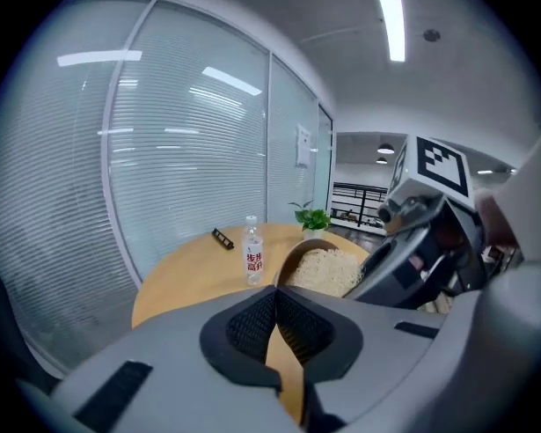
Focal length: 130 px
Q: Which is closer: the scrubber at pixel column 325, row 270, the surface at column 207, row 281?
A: The scrubber at pixel column 325, row 270
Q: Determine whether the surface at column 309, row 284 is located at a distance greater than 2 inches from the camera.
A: Yes
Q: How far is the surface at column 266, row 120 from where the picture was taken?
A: Approx. 1.036 metres
